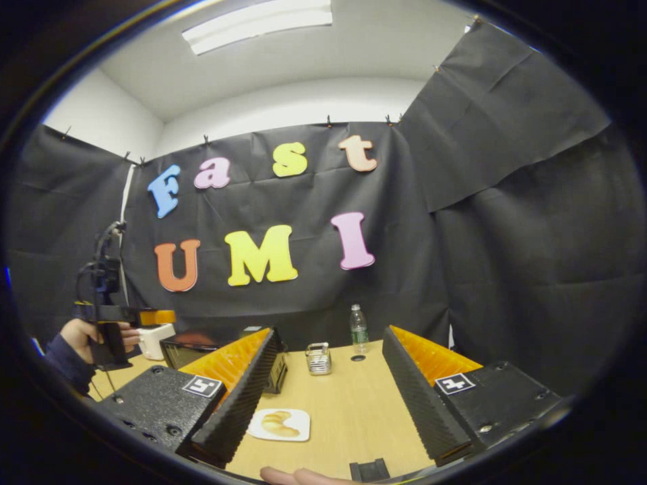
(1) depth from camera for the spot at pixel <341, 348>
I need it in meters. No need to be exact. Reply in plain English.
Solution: Relative to the camera, the spot at pixel <341, 348> sits at a depth of 0.78 m.
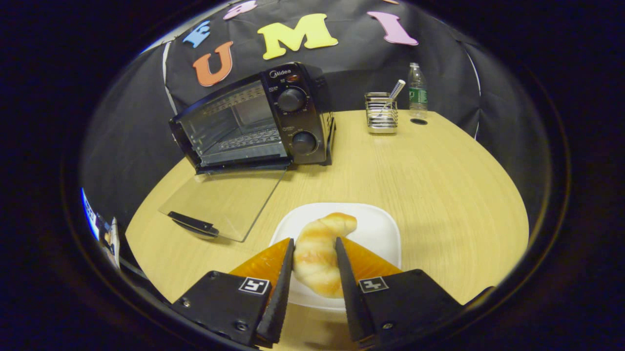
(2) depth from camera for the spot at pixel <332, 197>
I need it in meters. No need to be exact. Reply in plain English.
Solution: Relative to the camera, the spot at pixel <332, 197> sits at a depth of 0.21 m.
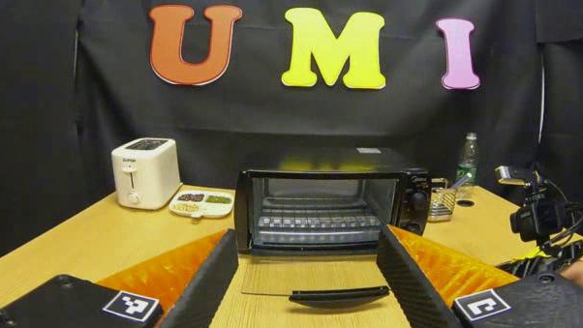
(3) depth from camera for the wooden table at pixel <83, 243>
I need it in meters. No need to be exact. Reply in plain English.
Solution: Relative to the camera, the wooden table at pixel <83, 243> sits at a depth of 0.46 m.
